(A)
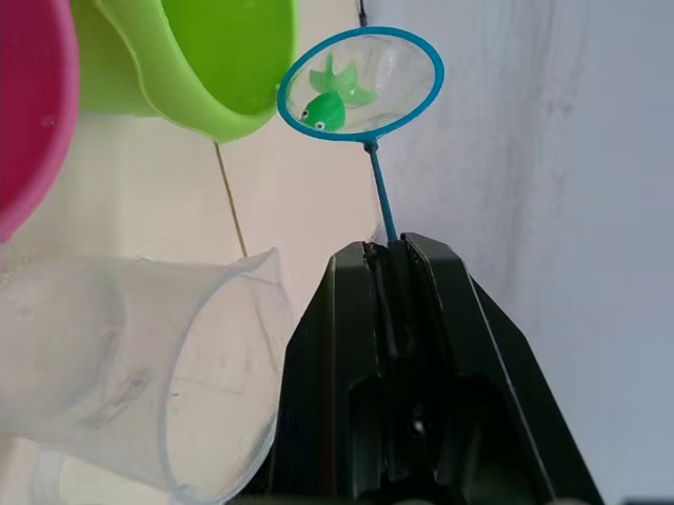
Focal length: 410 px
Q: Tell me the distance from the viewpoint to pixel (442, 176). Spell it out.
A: Sixty-seven centimetres
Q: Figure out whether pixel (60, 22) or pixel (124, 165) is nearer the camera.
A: Pixel (60, 22)
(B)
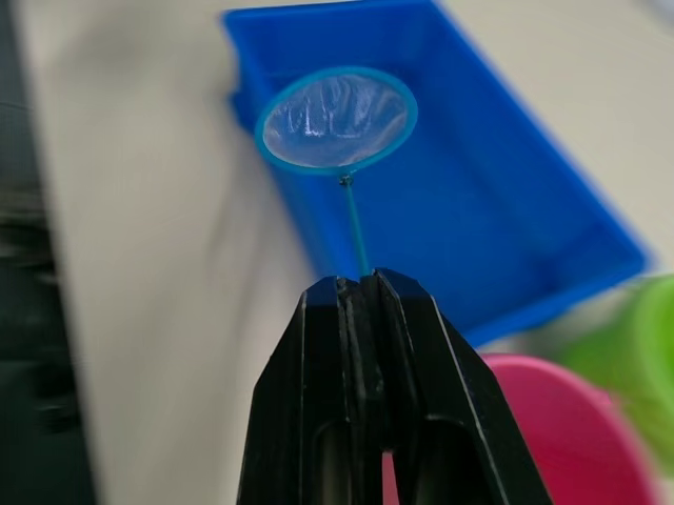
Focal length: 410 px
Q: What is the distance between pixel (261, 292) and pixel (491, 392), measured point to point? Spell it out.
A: Twenty-one centimetres
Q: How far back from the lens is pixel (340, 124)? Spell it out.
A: Twenty centimetres
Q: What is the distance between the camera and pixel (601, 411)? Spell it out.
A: Eighteen centimetres
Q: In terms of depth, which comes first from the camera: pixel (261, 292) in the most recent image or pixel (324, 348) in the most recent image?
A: Pixel (324, 348) in the most recent image
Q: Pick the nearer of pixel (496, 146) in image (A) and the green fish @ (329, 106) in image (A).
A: The green fish @ (329, 106) in image (A)
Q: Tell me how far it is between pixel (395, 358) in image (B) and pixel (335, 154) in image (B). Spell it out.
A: Fourteen centimetres
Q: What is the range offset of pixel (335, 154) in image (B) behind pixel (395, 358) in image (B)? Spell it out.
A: Thirteen centimetres
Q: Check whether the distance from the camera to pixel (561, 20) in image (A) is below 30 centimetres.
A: No
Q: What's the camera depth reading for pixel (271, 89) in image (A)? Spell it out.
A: Twenty centimetres
